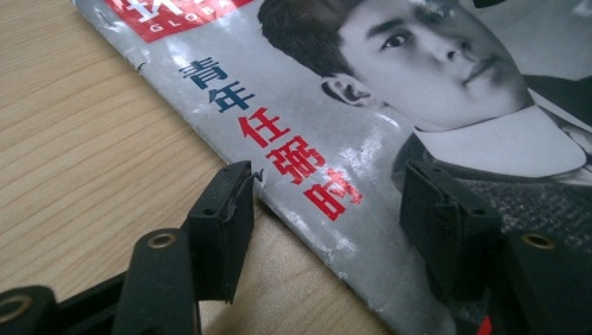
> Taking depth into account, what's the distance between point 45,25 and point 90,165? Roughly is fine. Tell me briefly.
Measured in 3D, the distance from point 45,25 to point 90,165 is 0.10 m.
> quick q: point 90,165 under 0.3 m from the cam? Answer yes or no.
yes
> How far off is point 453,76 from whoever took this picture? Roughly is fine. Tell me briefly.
Relative to the camera, point 453,76 sits at a depth of 0.14 m.
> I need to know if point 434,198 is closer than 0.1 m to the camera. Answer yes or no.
yes
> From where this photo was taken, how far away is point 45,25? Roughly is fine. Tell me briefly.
Relative to the camera, point 45,25 sits at a depth of 0.16 m.
